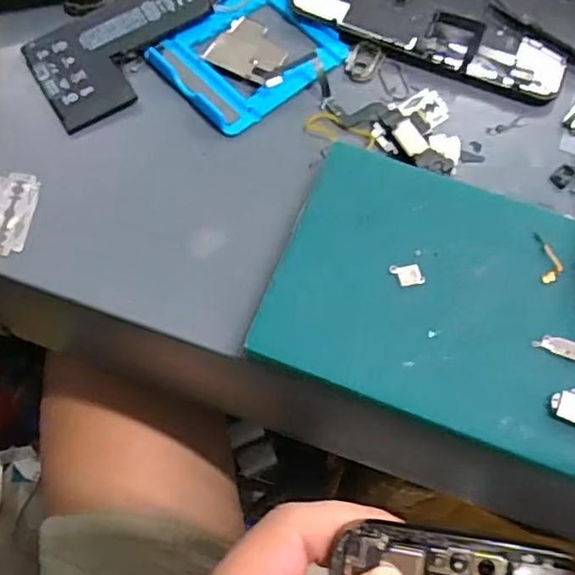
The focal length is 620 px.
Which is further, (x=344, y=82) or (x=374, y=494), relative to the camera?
(x=374, y=494)

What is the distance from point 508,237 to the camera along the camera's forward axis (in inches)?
10.56

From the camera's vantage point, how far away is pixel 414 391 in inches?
9.40

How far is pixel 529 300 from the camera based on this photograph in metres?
0.258

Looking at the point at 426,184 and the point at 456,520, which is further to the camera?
the point at 456,520

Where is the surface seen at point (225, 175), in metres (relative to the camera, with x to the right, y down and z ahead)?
(-0.029, -0.053, 0.293)

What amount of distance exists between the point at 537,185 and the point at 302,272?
12.5cm

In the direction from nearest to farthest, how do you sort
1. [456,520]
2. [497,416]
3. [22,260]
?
[497,416], [22,260], [456,520]

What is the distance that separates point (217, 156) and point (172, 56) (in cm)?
6.1

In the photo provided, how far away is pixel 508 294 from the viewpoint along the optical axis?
0.847ft

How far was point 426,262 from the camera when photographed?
26.1 centimetres

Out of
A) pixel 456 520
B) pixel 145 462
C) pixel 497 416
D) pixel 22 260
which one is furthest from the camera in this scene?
pixel 456 520

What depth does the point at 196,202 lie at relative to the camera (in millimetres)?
286

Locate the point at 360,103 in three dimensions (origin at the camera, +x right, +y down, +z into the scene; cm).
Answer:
(3.6, -9.1, 31.2)

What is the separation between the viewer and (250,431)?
26.95 inches

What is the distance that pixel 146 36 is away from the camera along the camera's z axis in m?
0.318

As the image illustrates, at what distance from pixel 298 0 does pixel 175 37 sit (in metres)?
0.068

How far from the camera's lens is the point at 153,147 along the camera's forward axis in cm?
29.7

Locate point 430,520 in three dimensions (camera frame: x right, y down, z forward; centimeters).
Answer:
(15.8, 25.9, 69.4)

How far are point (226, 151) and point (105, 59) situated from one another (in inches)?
3.11

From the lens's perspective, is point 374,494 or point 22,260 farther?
point 374,494

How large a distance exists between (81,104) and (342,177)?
133 millimetres

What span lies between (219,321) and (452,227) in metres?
0.107
